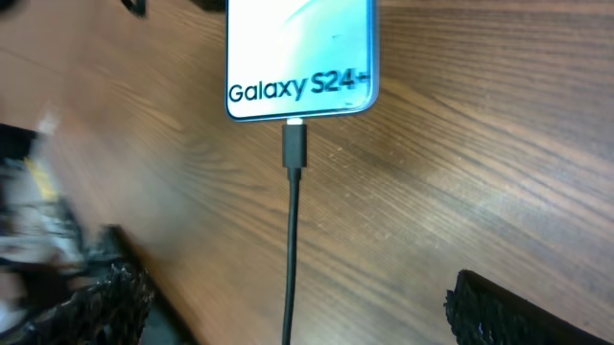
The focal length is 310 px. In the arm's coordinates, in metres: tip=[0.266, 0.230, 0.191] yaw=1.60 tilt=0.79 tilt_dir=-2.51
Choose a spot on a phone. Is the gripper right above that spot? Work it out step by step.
Phone: pixel (303, 44)
Going straight down, the gripper lands at: (421, 252)
Gap right in the picture ≈ -0.012 m
Gap up in the picture ≈ 0.096 m
Picture right, in the arm's axes = (cos(yaw), sin(yaw)) = (cos(1.60), sin(1.60)) = (-0.029, 1.000)
Picture up, in the arm's axes = (-sin(yaw), cos(yaw)) = (-1.000, -0.029)
Move = gap right × picture right + gap up × picture up = -0.012 × (-0.029, 1.000) + 0.096 × (-1.000, -0.029) = (-0.096, -0.015) m
Target = tip + move = (0.266, 0.230) + (-0.096, -0.015) = (0.170, 0.215) m
Length of the move = √((-0.096)² + (-0.015)²) = 0.097 m
Lined up (within 0.02 m)? 0.097 ≥ 0.02, so no
